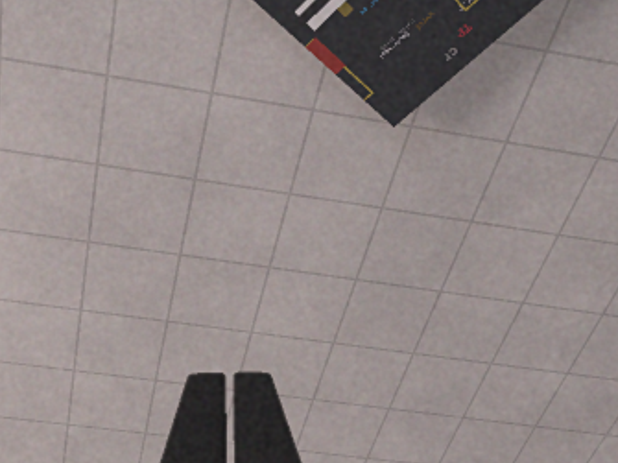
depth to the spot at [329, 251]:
360 millimetres
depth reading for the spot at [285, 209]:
343 millimetres
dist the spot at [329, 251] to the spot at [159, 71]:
122 millimetres
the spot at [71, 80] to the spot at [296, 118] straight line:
96 millimetres
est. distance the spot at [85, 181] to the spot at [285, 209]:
91 millimetres
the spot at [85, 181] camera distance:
323 millimetres
